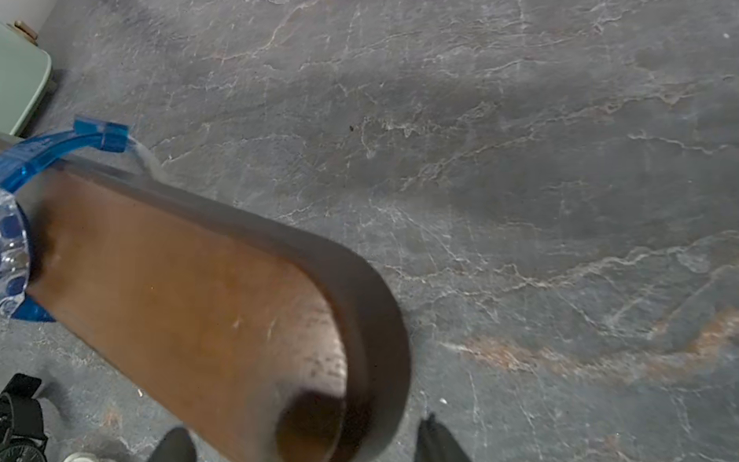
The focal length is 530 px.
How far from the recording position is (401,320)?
4.15 inches

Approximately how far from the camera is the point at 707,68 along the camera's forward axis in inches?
9.64

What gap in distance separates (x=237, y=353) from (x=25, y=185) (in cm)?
11.1

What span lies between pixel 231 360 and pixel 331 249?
0.030m

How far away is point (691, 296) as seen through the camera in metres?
0.220

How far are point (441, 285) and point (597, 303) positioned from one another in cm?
6.6

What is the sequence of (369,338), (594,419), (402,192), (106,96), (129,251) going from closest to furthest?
(369,338)
(129,251)
(594,419)
(402,192)
(106,96)

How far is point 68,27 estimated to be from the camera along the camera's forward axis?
60.2cm

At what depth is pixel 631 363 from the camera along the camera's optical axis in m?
0.221

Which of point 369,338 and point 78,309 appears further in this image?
point 78,309

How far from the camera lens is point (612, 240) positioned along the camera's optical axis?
0.780 ft

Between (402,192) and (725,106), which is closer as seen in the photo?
(725,106)

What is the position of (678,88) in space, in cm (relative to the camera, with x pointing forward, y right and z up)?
(24.7, 13.6, 6.1)

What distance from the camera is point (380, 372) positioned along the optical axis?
0.320ft

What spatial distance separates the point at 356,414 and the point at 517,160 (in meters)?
0.199

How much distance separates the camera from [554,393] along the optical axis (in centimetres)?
22.9

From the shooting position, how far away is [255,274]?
106 millimetres

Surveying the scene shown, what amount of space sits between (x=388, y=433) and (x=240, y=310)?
35 millimetres

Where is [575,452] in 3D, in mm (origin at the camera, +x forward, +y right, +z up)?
(219, 74, -74)

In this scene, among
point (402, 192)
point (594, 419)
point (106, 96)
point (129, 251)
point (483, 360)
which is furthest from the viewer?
point (106, 96)

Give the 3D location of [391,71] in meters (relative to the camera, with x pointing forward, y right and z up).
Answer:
(0.328, 0.012, 0.095)

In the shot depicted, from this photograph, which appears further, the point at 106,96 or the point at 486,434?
the point at 106,96

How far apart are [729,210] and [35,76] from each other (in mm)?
604
